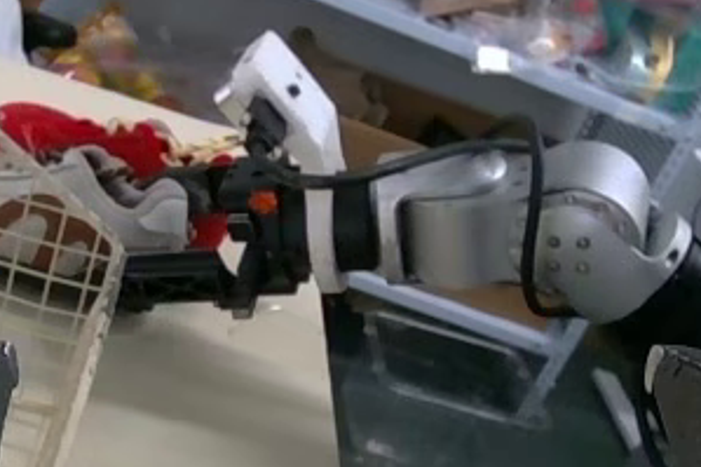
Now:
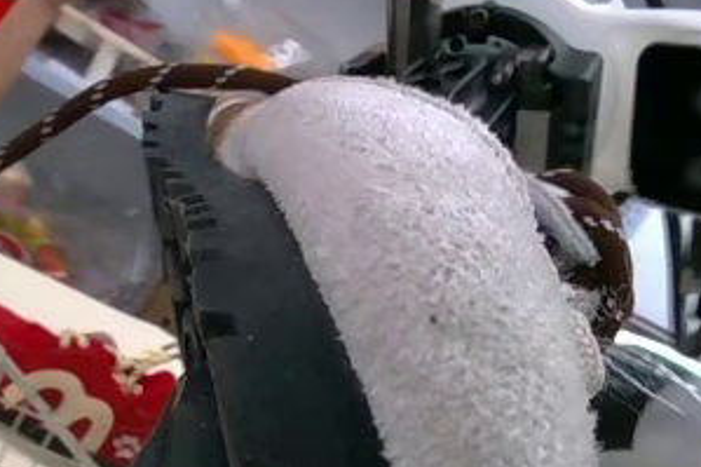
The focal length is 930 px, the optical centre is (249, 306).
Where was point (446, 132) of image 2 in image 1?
moved
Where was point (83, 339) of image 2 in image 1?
[130, 125]
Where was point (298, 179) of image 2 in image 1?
out of view
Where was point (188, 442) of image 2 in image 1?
on the gripper
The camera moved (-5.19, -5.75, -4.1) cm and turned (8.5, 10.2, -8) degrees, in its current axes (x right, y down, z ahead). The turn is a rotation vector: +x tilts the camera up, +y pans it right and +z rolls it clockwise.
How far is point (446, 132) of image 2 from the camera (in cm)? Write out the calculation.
Match in image 1: it moved, so can't triangulate
Estimated depth ≈ 7.2 cm
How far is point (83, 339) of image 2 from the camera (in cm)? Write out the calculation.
Match in image 1: (130, 125)
Lens distortion: small
Without the rotation = (130, 125) rotated by (-8.5, -10.2, 8) degrees = (-22, 234)
Parallax in x = -22 − 83 = -105 px
Pixels from centre = -22 − 249 = -271 px
Depth = (focal length × move right − pixels from centre × move ahead) ÷ parallax = (930 × (-5.19) − (-271) × (-4.1)) ÷ (-105) = (-4826.7 − 1111.1) ÷ (-105) = -5937.8 ÷ (-105) = 56.6 cm
